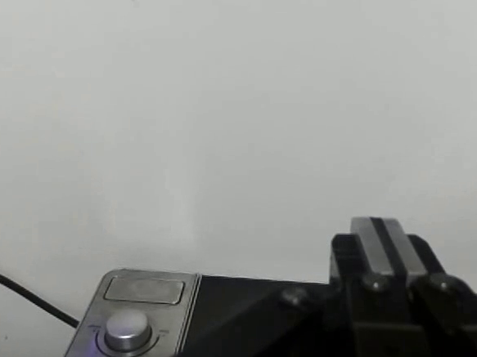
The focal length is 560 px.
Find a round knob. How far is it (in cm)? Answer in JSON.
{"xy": [127, 336], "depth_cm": 38.9}
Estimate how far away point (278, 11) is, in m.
0.367
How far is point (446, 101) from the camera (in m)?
0.392
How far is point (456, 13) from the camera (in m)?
0.361
